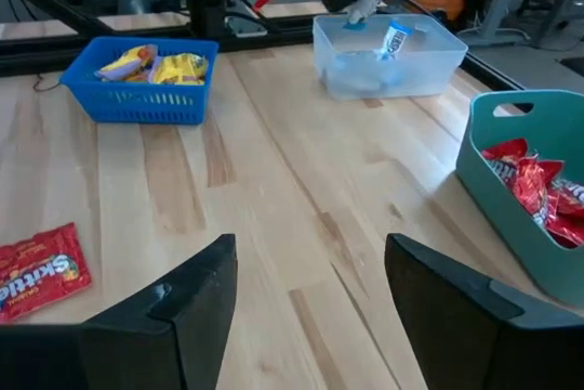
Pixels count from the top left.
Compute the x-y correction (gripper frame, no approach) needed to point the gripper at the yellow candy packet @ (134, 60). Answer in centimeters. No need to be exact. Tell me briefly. Go 18 centimeters to the left and 6 centimeters up.
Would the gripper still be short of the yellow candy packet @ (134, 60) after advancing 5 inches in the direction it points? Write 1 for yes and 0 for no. 1
